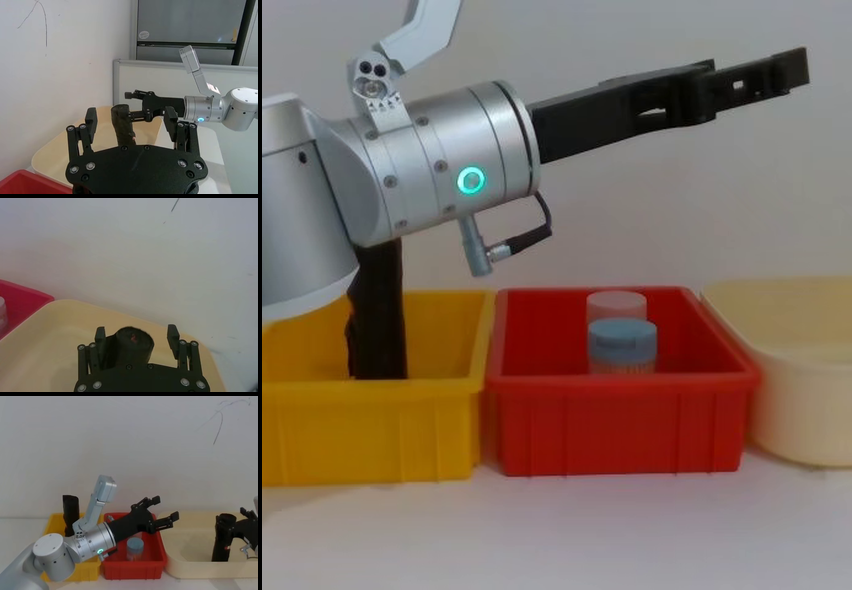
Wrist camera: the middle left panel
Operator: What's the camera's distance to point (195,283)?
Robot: 32.4 centimetres.
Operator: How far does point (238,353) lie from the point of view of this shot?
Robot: 38.7 centimetres.
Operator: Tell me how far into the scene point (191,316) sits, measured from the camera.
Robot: 36.6 centimetres.
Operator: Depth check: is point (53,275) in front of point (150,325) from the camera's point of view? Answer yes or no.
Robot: No.
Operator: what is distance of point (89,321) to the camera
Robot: 35.6 centimetres.
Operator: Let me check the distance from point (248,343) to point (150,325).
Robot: 24.2 centimetres.
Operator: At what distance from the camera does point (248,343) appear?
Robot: 36.6 centimetres.
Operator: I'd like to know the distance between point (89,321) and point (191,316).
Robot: 23.6 centimetres.
